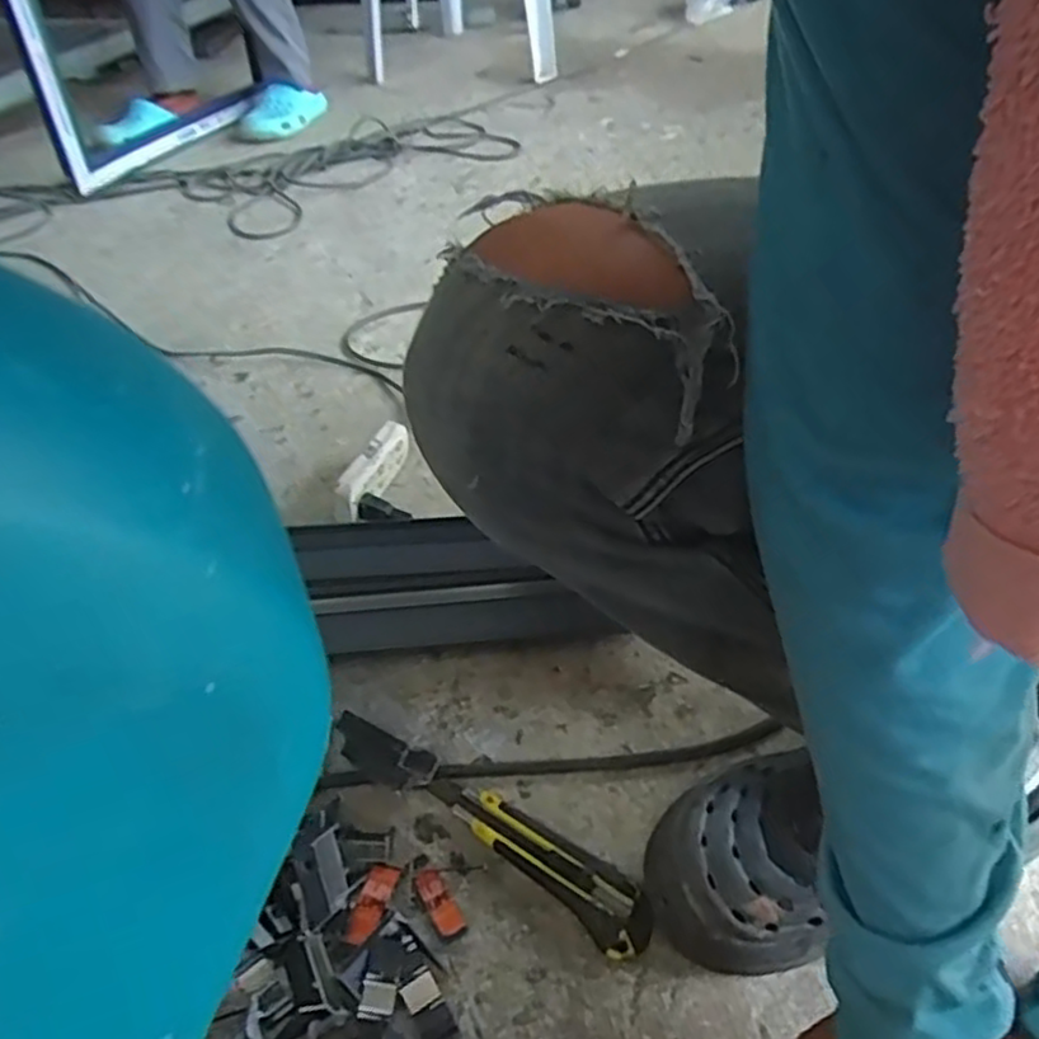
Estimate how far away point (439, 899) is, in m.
0.53
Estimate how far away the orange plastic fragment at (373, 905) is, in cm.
53.8
